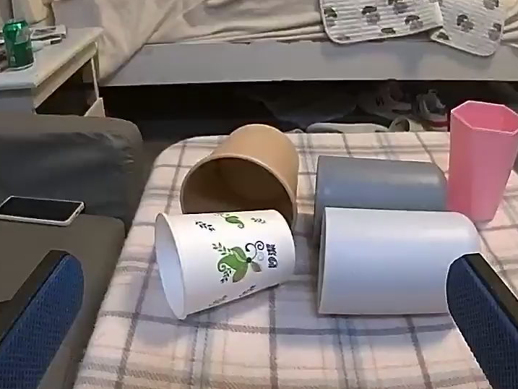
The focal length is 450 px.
Seen from the reverse side of a transparent slide of this photo, which side of the pink cup at pixel <486, 135> is the brown paper cup at pixel <229, 175> on: left or right?
=> right
In a horizontally flipped copy of this photo, is the brown paper cup at pixel <229, 175> to the right or left of the pink cup at pixel <486, 135>?
=> right
